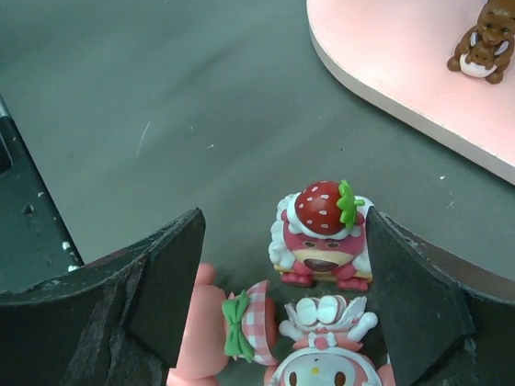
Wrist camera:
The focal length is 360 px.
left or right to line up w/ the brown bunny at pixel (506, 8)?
right
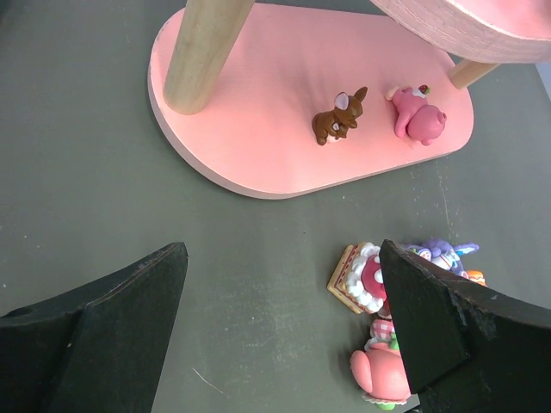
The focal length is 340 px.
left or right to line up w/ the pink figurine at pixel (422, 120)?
right
